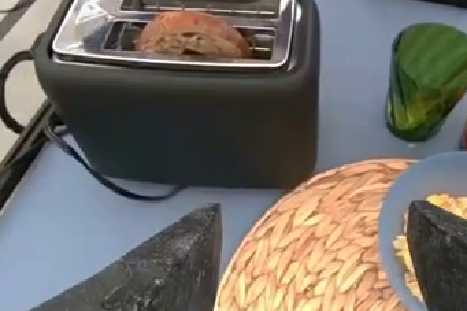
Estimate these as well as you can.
the brown bagel vertical displacement from fingertip boresight, wrist camera: up by 2 cm
